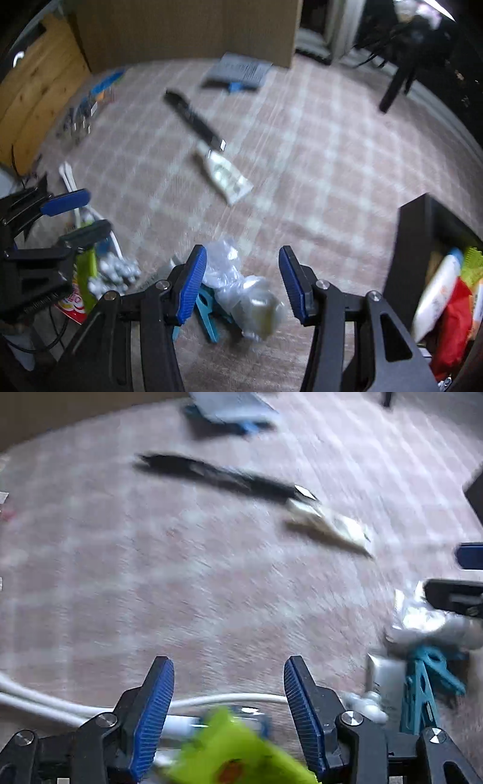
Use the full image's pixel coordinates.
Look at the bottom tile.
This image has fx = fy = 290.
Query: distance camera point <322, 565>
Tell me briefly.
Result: Point <322, 565> is at a depth of 19cm.
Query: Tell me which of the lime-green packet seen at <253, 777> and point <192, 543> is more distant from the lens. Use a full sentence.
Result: Out of the lime-green packet seen at <253, 777> and point <192, 543>, the one further from the camera is point <192, 543>.
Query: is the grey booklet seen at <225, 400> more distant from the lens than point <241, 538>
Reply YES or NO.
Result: YES
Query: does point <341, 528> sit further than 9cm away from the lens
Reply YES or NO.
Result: YES
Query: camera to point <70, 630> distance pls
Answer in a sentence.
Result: The distance from the camera to point <70, 630> comes out to 16cm.
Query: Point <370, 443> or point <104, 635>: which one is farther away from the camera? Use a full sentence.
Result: Comparing point <370, 443> with point <104, 635>, the object at greater depth is point <370, 443>.
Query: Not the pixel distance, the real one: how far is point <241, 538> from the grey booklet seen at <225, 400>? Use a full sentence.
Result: The real-world distance between point <241, 538> and the grey booklet seen at <225, 400> is approximately 16cm.
